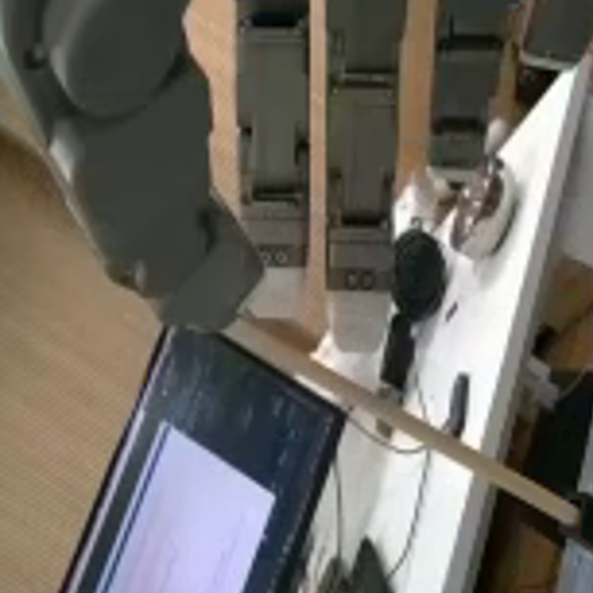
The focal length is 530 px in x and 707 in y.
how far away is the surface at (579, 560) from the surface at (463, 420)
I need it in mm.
367 mm
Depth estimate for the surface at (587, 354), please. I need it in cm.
175.1 cm
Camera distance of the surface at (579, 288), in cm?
187.5 cm
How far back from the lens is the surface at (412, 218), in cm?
102.6 cm
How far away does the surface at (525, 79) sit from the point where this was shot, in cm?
284.3 cm
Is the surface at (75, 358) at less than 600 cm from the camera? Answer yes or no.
yes
